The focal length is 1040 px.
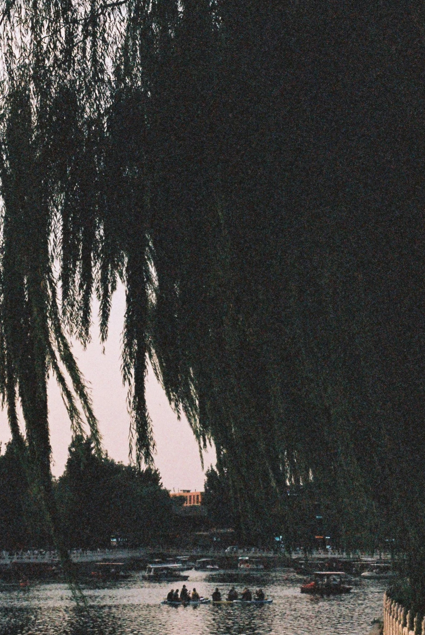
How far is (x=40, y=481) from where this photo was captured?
582 centimetres

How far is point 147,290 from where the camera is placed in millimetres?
6280

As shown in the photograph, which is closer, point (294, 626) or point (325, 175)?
point (325, 175)

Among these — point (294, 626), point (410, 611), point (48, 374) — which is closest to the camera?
point (48, 374)

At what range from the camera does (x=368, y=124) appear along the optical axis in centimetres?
634

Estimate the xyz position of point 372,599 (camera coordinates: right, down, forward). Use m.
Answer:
(12.02, 21.27, 78.68)

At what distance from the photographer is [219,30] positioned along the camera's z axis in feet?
21.6

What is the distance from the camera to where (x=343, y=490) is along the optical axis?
647 cm

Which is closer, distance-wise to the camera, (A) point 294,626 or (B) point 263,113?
(B) point 263,113

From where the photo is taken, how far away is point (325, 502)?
6.73 meters

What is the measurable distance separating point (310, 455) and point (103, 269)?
1.71 metres

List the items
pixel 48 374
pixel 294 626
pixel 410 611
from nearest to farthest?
pixel 48 374 → pixel 410 611 → pixel 294 626

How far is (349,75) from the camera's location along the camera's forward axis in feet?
20.8

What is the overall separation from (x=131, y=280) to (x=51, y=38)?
5.46 ft

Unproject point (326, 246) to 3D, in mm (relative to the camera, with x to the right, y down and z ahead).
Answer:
(682, -424, 6309)

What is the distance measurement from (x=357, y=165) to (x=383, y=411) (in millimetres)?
1493

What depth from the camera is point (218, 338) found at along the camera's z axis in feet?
20.5

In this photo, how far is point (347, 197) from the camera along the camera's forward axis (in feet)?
20.8

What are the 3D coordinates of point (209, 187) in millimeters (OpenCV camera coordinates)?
(-20, -784, 6299)

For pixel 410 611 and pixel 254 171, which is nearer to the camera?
pixel 254 171

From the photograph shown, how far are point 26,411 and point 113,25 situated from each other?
2.52 m

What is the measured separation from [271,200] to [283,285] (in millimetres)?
518

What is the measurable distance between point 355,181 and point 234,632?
52279mm
